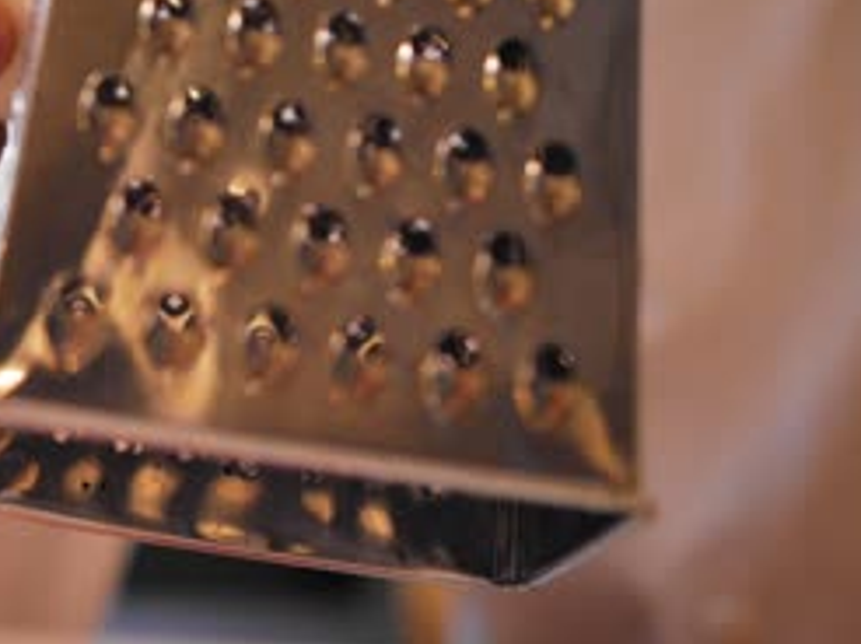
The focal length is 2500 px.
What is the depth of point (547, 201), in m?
0.37
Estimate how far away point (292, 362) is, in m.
0.35
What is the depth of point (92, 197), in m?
0.35
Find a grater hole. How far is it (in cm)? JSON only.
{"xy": [75, 323], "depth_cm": 34.2}
